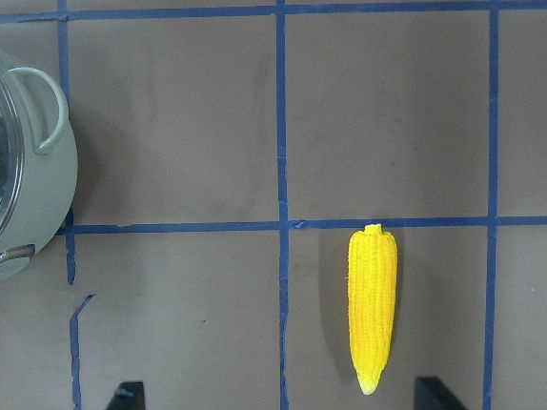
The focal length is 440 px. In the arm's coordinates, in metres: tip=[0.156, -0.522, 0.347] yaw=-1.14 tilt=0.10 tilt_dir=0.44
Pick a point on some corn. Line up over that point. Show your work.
Corn: pixel (372, 250)
Spot straight below the gripper: (257, 279)
Gap right in the image ≈ 0.118 m
Gap up in the image ≈ 0.034 m
Image right, in the arm's axes = (cos(yaw), sin(yaw)) = (cos(-1.14), sin(-1.14)) = (0.418, -0.909)
Image up, in the arm's axes = (-sin(yaw), cos(yaw)) = (0.909, 0.418)
Move = gap right × image right + gap up × image up = 0.118 × (0.418, -0.909) + 0.034 × (0.909, 0.418) = (0.080, -0.093) m
New position = tip + move = (0.156, -0.522) + (0.080, -0.093) = (0.236, -0.615) m
Length of the move = √(0.080² + (-0.093)²) = 0.123 m
Lined up to begin with (within 0.02 m)? 0.123 ≥ 0.02, so no
